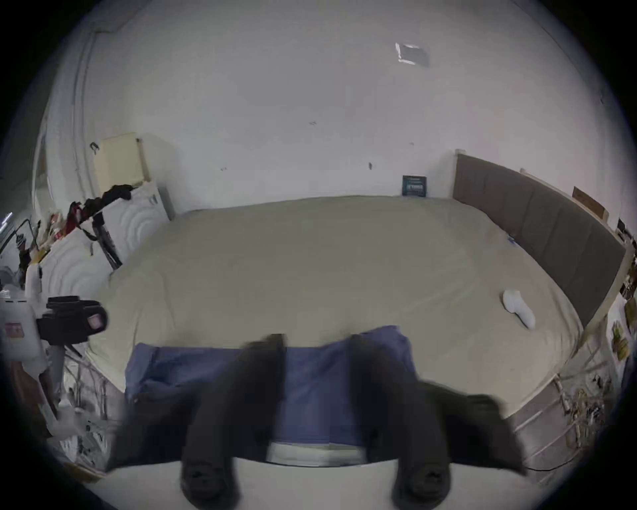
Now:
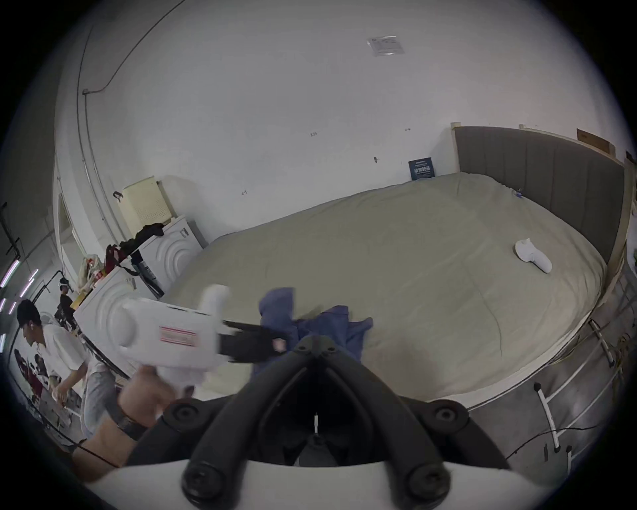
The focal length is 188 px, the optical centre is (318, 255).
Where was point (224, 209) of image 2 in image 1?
[200, 181]
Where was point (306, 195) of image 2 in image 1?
[289, 186]
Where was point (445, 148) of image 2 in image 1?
[443, 172]
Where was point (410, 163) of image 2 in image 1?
[404, 178]
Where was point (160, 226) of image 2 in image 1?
[129, 189]
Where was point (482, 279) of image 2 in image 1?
[465, 325]
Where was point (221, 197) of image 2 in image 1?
[199, 169]
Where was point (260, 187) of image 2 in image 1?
[242, 167]
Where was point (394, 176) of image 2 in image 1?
[385, 186]
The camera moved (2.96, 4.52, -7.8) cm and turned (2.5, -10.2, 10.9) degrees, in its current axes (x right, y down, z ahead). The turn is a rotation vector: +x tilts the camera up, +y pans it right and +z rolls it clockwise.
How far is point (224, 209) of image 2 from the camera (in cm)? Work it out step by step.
Same point in image 1: (200, 181)
Lens distortion: too large to triangulate
Depth: about 141.5 cm
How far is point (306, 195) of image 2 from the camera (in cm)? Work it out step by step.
Same point in image 1: (289, 186)
Lens distortion: small
With the camera's turn undone = (289, 186) rotated by (-2.5, 10.2, -10.9) degrees = (311, 200)
Shift in x = 311 - 306 = 5 px, too small to triangulate
Depth: about 129.3 cm
